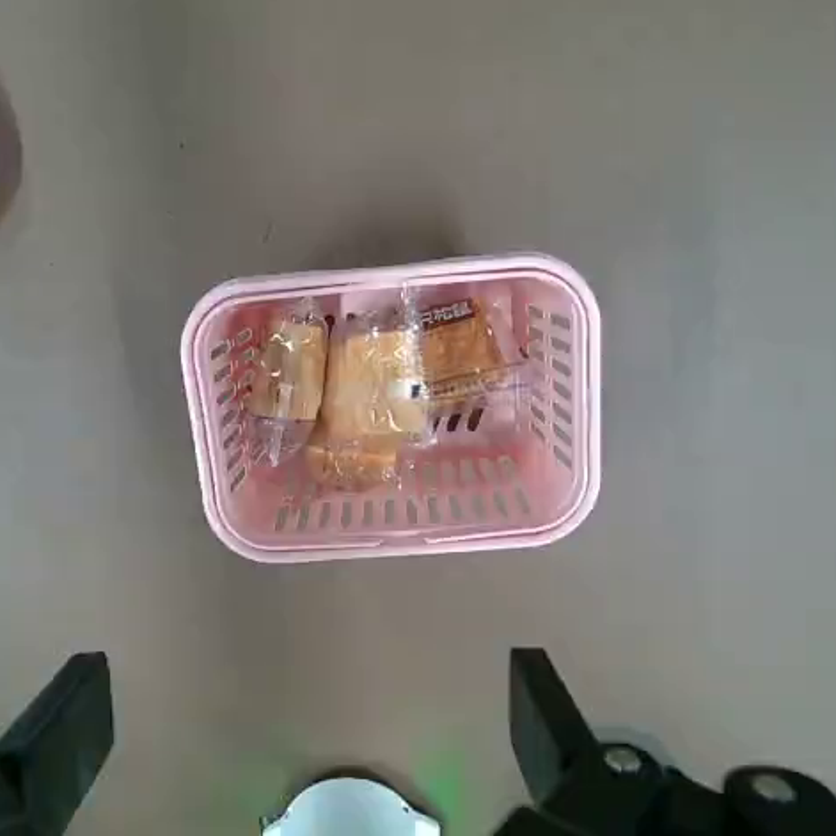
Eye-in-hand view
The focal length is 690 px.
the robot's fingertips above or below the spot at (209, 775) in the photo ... Above
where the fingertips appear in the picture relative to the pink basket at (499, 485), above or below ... Below
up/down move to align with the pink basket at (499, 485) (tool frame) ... 4.5 cm down
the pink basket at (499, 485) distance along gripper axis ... 37.4 cm
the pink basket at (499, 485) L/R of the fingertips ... Right
